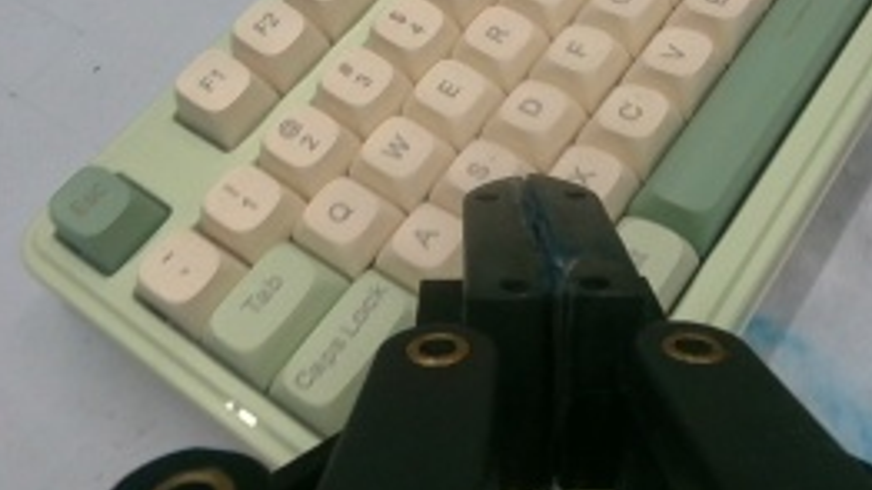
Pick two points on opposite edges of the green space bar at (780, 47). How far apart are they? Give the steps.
Actual span: about 1.7 cm
Edges: (758, 33), (821, 75)
Span in the image = sqrt((821 - 758)^2 + (75 - 33)^2) = 76 px
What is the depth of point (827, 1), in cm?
15.9
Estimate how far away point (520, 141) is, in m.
0.154
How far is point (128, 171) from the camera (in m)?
0.166
